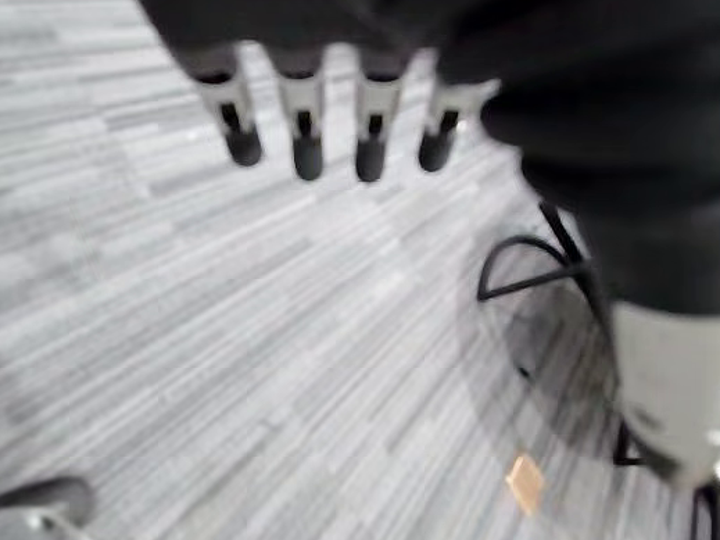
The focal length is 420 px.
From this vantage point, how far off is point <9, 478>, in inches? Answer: 16.0 in
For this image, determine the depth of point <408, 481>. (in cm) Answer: 74.4 cm
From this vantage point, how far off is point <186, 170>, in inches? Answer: 25.5 in
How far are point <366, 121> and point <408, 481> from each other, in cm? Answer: 73.8 cm
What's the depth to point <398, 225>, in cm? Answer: 98.0 cm
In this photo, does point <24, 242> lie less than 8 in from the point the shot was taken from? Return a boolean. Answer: false
